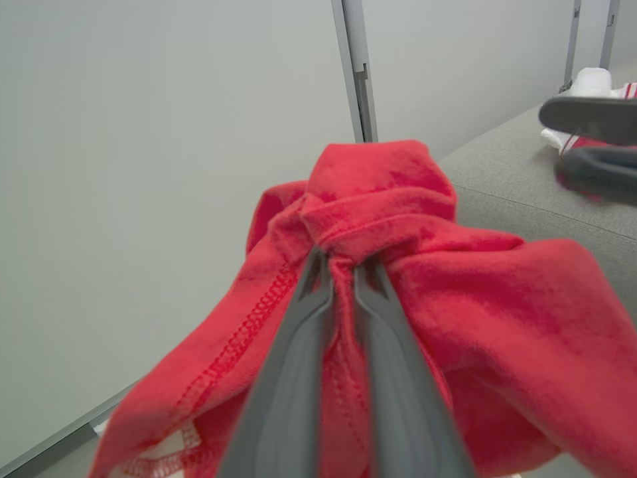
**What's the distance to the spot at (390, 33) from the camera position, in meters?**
about 0.713 meters

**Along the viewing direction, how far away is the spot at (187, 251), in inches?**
about 25.8 inches

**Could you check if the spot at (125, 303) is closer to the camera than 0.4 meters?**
no

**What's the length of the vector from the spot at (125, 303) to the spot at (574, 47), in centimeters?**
about 174.6 centimeters

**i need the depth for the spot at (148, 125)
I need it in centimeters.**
about 54.2 centimeters

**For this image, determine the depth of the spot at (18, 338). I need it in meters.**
about 0.551 meters

